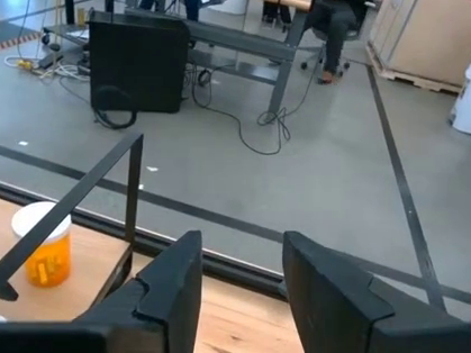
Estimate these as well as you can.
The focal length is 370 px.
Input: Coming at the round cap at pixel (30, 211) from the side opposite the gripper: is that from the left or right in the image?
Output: Left
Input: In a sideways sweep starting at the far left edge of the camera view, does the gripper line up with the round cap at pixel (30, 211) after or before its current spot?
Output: Before
